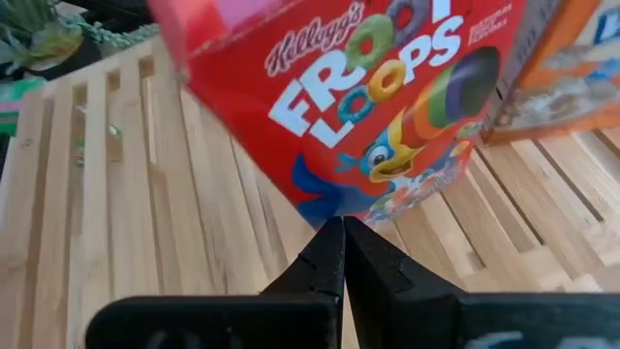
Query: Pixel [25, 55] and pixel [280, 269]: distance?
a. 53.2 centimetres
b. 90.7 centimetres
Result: a. 53.2 centimetres
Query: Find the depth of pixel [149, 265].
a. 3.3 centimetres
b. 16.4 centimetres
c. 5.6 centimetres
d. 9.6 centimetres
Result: b. 16.4 centimetres
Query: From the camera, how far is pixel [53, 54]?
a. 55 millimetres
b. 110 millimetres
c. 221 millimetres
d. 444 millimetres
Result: d. 444 millimetres
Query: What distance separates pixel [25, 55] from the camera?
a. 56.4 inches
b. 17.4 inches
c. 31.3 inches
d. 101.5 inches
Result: b. 17.4 inches
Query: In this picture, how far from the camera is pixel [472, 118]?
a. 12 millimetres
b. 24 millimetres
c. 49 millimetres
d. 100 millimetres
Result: d. 100 millimetres
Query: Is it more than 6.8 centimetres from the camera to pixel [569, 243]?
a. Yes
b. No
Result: a. Yes
